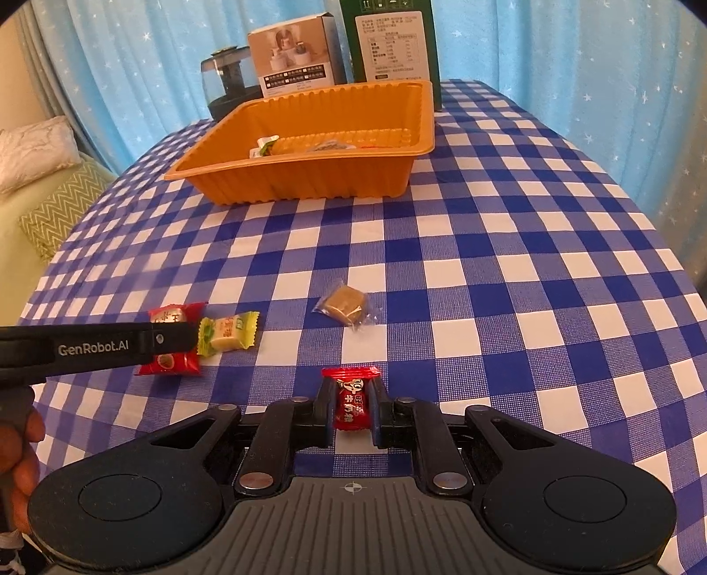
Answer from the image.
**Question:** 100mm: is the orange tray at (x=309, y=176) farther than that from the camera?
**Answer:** Yes

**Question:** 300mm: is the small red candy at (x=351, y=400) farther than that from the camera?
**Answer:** No

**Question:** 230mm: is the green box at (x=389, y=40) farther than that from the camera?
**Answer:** Yes

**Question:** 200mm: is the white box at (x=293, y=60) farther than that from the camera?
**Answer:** Yes

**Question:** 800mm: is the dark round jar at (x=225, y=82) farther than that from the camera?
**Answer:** No

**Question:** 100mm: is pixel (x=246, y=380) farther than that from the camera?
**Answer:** Yes

